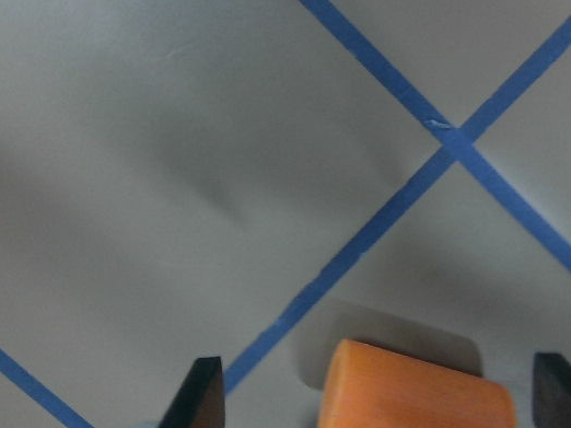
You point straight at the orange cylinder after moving 1.0 centimetres to the right and 4.3 centimetres down.
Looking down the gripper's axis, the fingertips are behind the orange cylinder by 5.8 centimetres.
